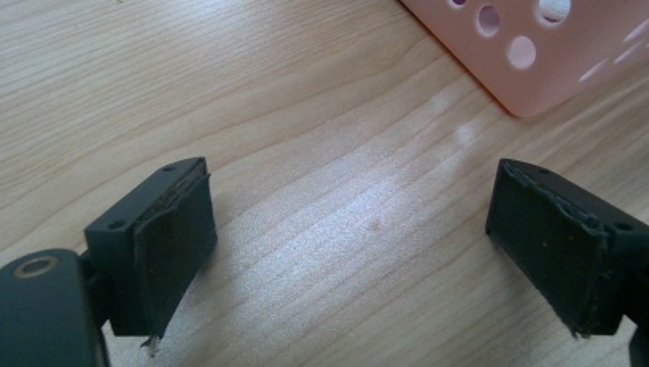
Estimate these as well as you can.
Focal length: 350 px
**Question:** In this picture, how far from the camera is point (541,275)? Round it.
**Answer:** Looks like 0.07 meters.

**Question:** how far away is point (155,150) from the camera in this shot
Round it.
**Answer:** It's roughly 0.11 meters from the lens.

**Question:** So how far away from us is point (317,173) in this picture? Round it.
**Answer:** Looks like 0.11 meters.

